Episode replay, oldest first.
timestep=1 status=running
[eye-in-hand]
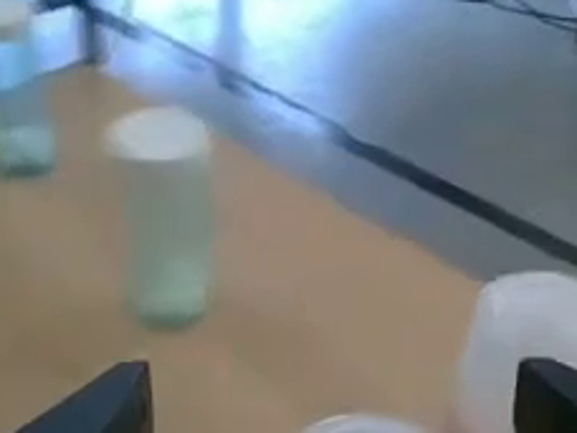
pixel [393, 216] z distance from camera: 1.90 m
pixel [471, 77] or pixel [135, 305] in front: pixel [135, 305]
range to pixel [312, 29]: 2.68 m
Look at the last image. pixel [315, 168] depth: 2.04 m
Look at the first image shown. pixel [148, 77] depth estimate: 2.39 m
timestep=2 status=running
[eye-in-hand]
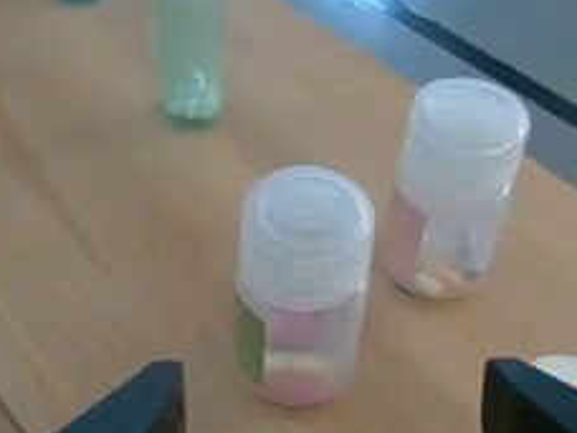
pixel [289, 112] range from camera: 0.32 m
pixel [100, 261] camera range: 0.26 m
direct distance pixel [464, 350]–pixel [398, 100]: 0.12 m
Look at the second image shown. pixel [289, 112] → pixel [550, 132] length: 1.64 m
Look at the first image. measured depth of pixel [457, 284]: 0.27 m
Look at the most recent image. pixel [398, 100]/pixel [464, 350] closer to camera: pixel [464, 350]
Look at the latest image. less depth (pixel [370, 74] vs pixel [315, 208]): pixel [315, 208]
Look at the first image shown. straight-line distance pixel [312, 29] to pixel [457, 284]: 2.49 m
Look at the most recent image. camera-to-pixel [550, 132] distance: 1.84 m
